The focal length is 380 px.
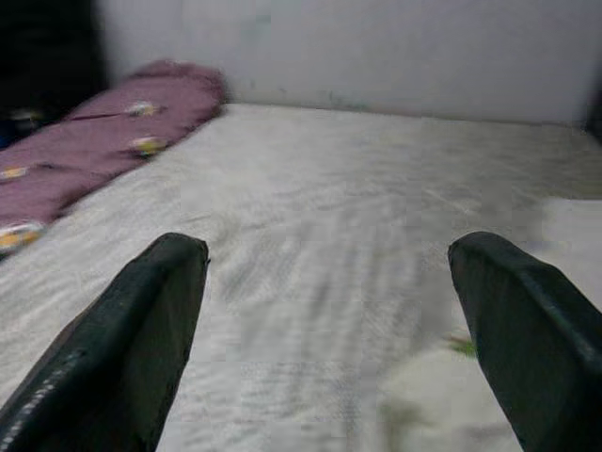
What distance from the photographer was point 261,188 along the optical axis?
898 mm

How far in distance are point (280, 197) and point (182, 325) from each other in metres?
0.787

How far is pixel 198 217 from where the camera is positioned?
80.2cm

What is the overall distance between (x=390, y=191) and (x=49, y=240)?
71.5cm

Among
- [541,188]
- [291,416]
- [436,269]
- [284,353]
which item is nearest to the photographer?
[291,416]

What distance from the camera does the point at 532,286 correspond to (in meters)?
0.070

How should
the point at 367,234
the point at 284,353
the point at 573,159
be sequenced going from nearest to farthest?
1. the point at 284,353
2. the point at 367,234
3. the point at 573,159

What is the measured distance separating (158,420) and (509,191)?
3.111ft

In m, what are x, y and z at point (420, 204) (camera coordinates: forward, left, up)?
(0.831, -0.255, 0.038)

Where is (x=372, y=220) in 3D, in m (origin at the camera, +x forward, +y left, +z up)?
(0.780, -0.140, 0.004)

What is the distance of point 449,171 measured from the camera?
3.141 feet

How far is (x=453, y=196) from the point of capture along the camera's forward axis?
0.860m

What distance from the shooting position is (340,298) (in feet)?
1.963

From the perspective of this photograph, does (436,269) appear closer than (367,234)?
Yes

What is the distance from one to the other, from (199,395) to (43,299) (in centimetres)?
33.1

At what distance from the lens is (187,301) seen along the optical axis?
0.088 m

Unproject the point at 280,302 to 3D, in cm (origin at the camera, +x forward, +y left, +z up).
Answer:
(59.3, 3.3, -12.3)

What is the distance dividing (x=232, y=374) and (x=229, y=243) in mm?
284

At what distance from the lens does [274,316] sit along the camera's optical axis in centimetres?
56.9

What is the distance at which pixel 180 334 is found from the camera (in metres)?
0.082

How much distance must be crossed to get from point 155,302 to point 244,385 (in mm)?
452

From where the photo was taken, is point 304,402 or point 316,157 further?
point 316,157

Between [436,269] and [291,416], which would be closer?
[291,416]
